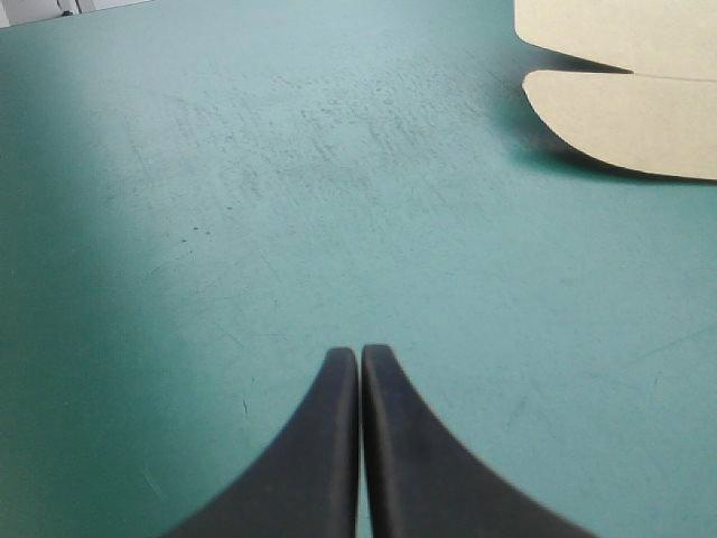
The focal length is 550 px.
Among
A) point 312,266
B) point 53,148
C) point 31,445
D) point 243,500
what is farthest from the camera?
point 53,148

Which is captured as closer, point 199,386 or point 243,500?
point 243,500

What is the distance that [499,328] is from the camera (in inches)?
12.95

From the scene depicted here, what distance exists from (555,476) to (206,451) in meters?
0.170

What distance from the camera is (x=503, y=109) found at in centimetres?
50.8

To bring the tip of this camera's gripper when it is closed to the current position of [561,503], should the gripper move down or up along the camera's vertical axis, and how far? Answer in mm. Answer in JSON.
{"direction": "down", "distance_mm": 89}

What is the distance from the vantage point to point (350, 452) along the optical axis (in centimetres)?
8.2

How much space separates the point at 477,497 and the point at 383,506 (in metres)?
0.011

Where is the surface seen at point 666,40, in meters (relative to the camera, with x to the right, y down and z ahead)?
(0.261, -0.168, 0.470)

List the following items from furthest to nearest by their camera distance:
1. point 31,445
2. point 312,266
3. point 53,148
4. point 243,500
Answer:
1. point 53,148
2. point 312,266
3. point 31,445
4. point 243,500

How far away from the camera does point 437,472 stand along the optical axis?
2.81 inches

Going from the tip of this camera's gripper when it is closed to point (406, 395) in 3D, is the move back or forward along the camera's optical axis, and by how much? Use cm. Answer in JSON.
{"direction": "back", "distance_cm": 2.6}

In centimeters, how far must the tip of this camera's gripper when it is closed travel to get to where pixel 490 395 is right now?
19.9

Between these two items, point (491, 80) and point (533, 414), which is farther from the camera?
point (491, 80)

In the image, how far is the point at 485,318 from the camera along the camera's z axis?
335 mm

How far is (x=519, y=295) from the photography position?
34.7cm

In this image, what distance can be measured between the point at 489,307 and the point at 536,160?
0.164 metres

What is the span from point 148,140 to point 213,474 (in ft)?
1.010

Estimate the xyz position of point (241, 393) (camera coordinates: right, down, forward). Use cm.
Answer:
(-6.1, 8.3, 30.1)

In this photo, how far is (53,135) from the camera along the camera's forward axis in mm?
485

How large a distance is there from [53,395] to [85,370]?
0.064 ft

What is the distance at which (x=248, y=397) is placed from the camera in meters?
0.299

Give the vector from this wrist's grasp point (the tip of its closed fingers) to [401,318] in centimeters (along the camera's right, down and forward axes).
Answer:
(2.7, 1.5, 21.6)

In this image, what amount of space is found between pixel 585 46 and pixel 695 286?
0.792ft

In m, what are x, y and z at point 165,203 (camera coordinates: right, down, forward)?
(-0.141, -0.029, 0.417)

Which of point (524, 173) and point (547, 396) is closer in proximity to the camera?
point (547, 396)

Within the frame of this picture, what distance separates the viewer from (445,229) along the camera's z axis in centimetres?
39.2
